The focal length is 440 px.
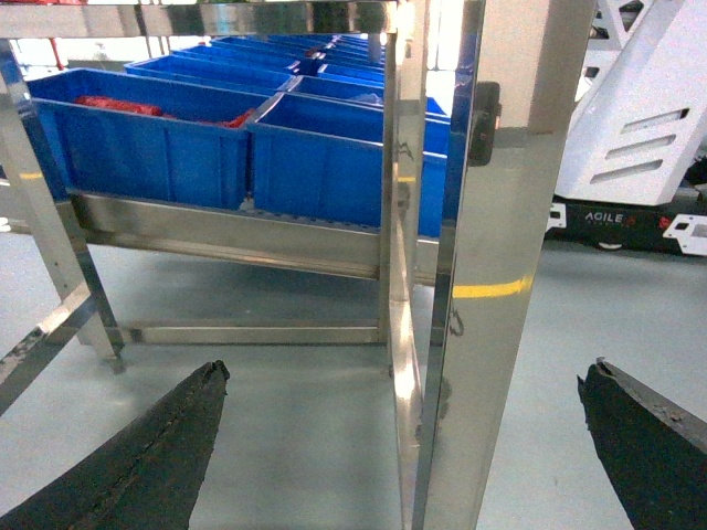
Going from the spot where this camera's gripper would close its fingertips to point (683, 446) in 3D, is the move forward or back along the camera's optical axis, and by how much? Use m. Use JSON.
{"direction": "back", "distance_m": 0.031}

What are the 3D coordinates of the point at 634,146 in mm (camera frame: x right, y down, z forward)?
(750, -351, 1194)

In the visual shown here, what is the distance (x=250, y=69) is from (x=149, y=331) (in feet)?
3.112

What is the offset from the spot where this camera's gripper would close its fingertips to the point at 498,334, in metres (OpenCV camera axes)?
(0.061, 0.006, 0.119)

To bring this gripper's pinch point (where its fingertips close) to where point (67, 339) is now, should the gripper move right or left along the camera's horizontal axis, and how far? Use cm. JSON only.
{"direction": "left", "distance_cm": 49.4}

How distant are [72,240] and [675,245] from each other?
1.543m

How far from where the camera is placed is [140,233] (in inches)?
34.05

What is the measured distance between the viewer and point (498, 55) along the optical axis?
154 mm

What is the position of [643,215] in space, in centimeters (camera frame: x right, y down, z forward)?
(82.4, -17.2, 127.2)

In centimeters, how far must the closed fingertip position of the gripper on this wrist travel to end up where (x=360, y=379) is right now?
82.4

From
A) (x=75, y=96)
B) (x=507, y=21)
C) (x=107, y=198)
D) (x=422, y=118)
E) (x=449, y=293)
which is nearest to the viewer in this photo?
(x=507, y=21)

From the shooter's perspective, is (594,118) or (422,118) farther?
(594,118)

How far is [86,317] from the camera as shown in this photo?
785 millimetres

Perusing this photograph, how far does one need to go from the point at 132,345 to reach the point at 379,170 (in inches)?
26.18

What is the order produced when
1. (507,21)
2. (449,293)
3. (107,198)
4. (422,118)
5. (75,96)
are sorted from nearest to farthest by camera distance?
(507,21) → (449,293) → (422,118) → (107,198) → (75,96)

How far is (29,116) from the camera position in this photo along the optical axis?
66.3 cm

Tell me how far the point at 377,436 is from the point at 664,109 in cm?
112.2

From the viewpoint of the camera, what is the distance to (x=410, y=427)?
0.578m

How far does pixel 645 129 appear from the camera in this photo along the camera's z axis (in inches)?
46.30

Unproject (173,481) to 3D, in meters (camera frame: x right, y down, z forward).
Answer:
(-0.034, 0.038, 0.082)

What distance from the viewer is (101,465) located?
7.1 cm

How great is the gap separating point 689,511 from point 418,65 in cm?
67.9

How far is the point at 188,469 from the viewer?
0.087 metres

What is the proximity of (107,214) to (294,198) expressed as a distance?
355 millimetres

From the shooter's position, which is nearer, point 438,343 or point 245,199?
point 438,343

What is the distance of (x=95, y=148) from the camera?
831mm

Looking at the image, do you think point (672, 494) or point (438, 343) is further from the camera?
point (438, 343)
